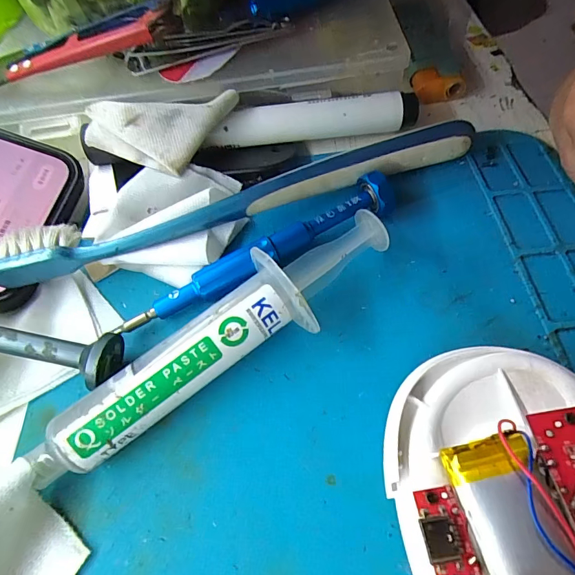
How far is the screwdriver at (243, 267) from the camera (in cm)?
13.5
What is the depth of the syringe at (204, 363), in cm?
11.3
